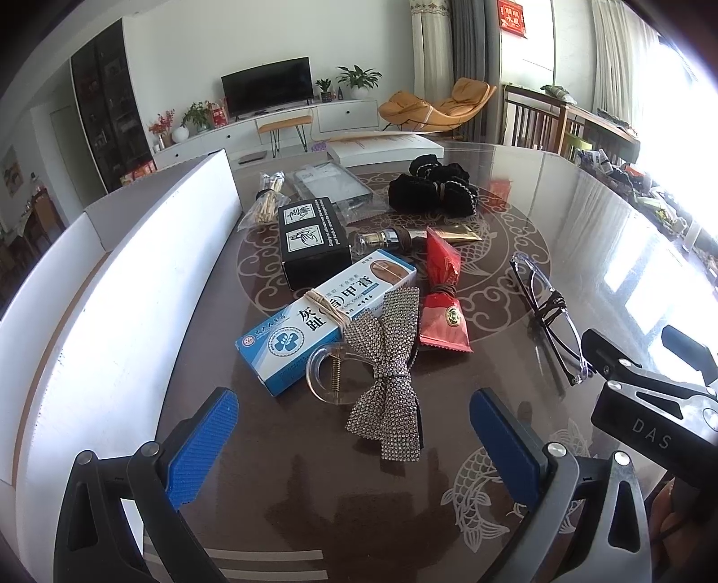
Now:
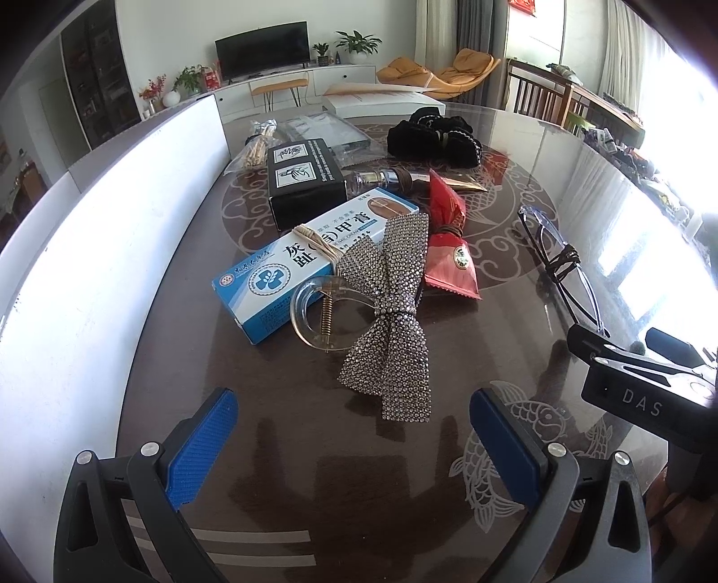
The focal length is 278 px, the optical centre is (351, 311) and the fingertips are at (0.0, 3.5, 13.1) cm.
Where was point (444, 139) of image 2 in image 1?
[441, 190]
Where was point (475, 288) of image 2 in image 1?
[466, 341]
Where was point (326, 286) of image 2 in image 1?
[336, 351]
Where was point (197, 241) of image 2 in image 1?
[216, 297]
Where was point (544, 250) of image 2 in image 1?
[533, 296]
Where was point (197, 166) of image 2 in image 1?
[212, 222]
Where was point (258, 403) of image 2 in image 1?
[280, 445]
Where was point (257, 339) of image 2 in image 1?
[276, 392]
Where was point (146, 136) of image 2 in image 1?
[164, 197]
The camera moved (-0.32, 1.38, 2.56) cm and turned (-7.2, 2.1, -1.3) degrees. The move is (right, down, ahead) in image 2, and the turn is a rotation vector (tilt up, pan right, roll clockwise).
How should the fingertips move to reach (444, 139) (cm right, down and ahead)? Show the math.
In image 1: (441, 190)
Lens distortion: too large to triangulate
Estimated depth ≈ 24.7 cm
Right of the camera ≈ 10.0 cm
Down from the camera ≈ -18.6 cm
Offset = (right, down, depth) − fingertips = (10.0, -18.6, 24.7) − (0.0, 3.5, 13.1) = (10.0, -22.1, 11.6) cm
Is that point where the fingertips would close? no
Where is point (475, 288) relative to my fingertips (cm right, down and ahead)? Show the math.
In image 1: (466, 341)
Lens distortion: small
Without the rotation = (466, 341) rotated by (7.2, -2.1, 1.3) degrees = (453, 308)
Shift in x = 453 − 475 = -22 px
Pixels from centre = 453 − 351 = 102 px
Depth = (focal length × move right − pixels from centre × move ahead) ÷ shift = (278 × (-0.32) − 102 × 2.56) ÷ (-22) = (-88.96 − 261.12) ÷ (-22) = -350.08 ÷ (-22) = 15.9 cm
Right of the camera ≈ 7.6 cm
Down from the camera ≈ -1.4 cm
Offset = (right, down, depth) − fingertips = (7.6, -1.4, 15.9) − (0.0, 3.5, 13.1) = (7.6, -4.9, 2.8) cm
Is that point where the fingertips would close? no
